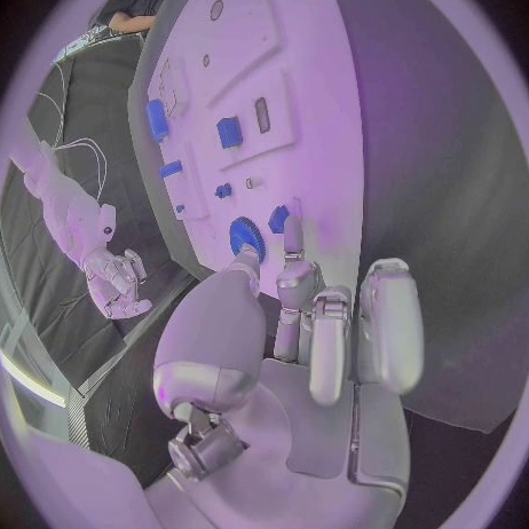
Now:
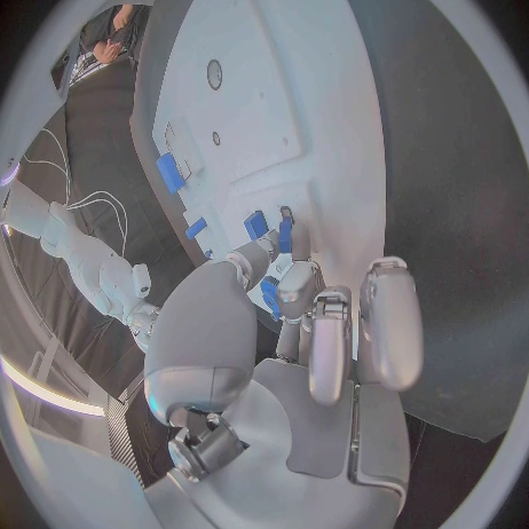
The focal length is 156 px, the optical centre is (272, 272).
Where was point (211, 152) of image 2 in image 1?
[199, 80]
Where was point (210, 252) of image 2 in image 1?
[181, 207]
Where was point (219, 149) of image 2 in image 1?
[207, 72]
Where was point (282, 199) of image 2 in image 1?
[257, 95]
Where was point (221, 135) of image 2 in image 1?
[211, 56]
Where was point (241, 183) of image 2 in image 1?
[221, 102]
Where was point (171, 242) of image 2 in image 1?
[148, 228]
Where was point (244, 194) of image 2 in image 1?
[222, 111]
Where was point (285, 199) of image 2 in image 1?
[261, 94]
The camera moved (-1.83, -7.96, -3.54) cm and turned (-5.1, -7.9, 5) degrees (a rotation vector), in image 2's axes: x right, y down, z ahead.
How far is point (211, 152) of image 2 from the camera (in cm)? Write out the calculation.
In image 1: (199, 80)
Lens distortion: too large to triangulate
Depth ~ 15.3 cm
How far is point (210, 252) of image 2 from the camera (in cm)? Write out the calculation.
In image 1: (181, 207)
Lens distortion: too large to triangulate
Depth ~ 31.9 cm
